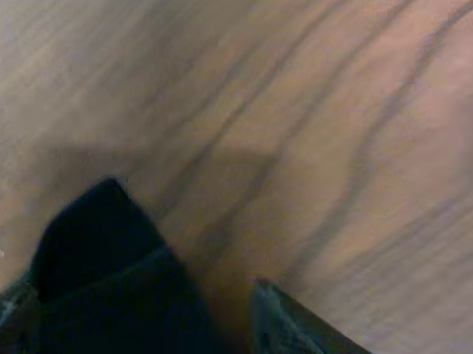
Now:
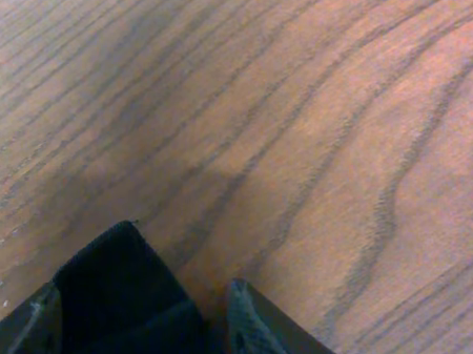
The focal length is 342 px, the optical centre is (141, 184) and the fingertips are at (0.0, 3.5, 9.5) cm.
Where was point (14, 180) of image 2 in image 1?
[10, 144]
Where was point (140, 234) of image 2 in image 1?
[124, 191]
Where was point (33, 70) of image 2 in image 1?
[28, 40]
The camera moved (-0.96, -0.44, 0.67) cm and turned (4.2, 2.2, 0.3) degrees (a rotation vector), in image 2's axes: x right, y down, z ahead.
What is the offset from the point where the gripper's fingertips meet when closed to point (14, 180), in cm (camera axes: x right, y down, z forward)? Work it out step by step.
Match in image 1: (10, 144)
Lens distortion: small
Corrected for the turn = (10, 144) rotated by (-4.2, -2.2, -0.3) degrees = (-5, 170)
Shift in x = -5 - 14 = -19 px
Pixels from centre = -5 - 141 = -146 px
Depth = (focal length × move right - pixels from centre × move ahead) / shift = (342 × (-0.96) - (-146) × 0.67) / (-19) = (-328.32 - (-97.82)) / (-19) = -230.5 / (-19) = 12.1 cm
Right of the camera = (x - centre x) × depth / focal length = (14 - 141) × 12.1 / 342 = -4.5 cm
Down from the camera = (y - centre y) × depth / focal length = (180 - 184) × 12.1 / 342 = -0.1 cm
Offset = (right, down, depth) - fingertips = (-4.5, -0.1, 12.1) - (0.0, 3.5, 9.5) = (-4.5, -3.6, 2.6) cm
If I closed now, would that point be between the fingertips? no
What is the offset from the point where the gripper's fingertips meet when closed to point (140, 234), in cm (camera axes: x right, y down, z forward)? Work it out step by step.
Match in image 1: (124, 191)
Lens distortion: small
Corrected for the turn = (124, 191) rotated by (-4.2, -2.2, -0.3) degrees = (111, 216)
Shift in x = 111 - 140 = -29 px
Pixels from centre = 111 - 141 = -30 px
Depth = (focal length × move right - pixels from centre × move ahead) / shift = (342 × (-0.96) - (-30) × 0.67) / (-29) = (-328.32 - (-20.1)) / (-29) = -308.22 / (-29) = 10.6 cm
Right of the camera = (x - centre x) × depth / focal length = (140 - 141) × 10.6 / 342 = 0.0 cm
Down from the camera = (y - centre y) × depth / focal length = (234 - 184) × 10.6 / 342 = 1.5 cm
Offset = (right, down, depth) - fingertips = (0.0, 1.5, 10.6) - (0.0, 3.5, 9.5) = (0.0, -2.0, 1.1) cm
If I closed now, would that point be between the fingertips? no
